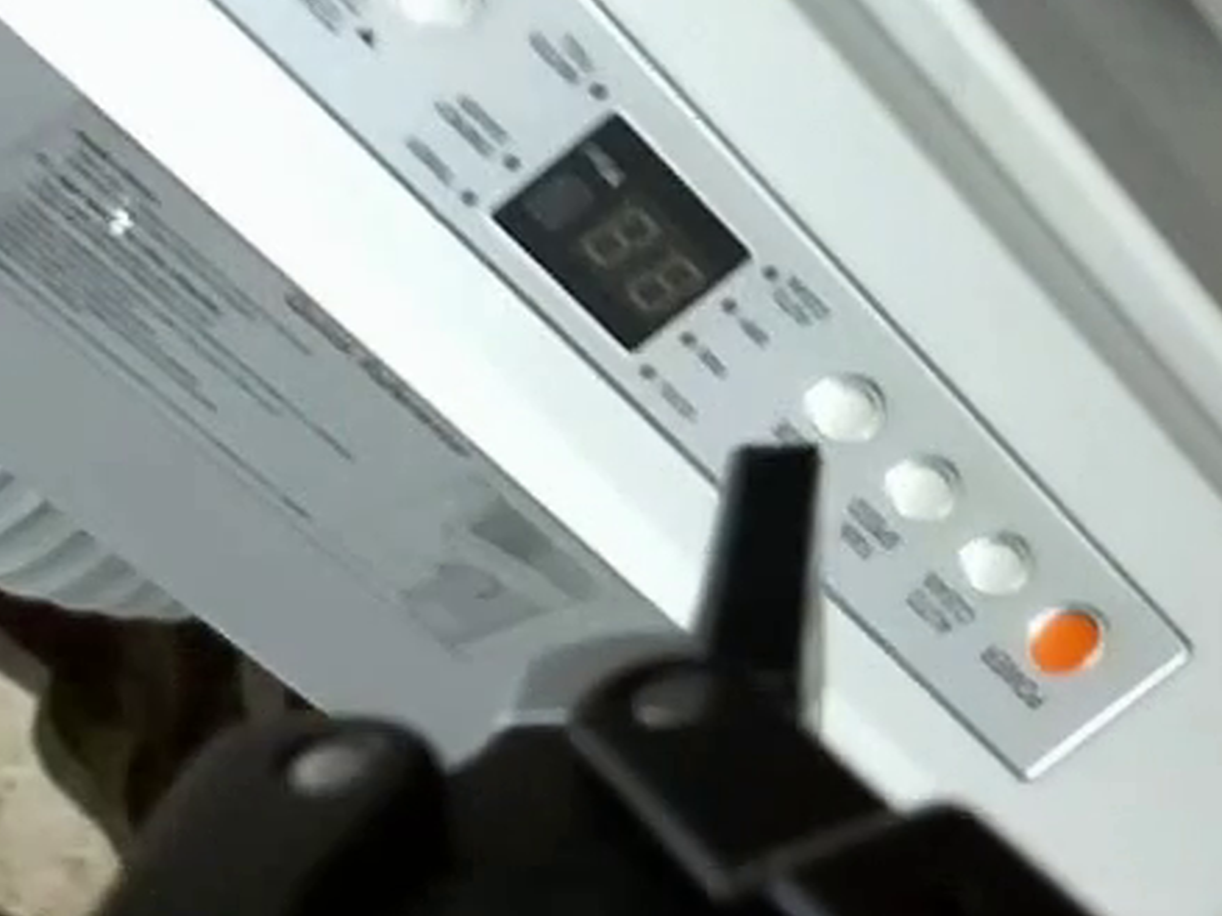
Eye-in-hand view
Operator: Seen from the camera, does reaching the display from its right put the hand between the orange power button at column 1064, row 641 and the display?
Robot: yes
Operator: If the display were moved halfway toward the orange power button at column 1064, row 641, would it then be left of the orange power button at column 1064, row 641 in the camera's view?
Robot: yes
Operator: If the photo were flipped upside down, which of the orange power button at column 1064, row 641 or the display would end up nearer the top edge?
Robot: the orange power button
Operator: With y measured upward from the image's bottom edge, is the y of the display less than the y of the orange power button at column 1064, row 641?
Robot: no
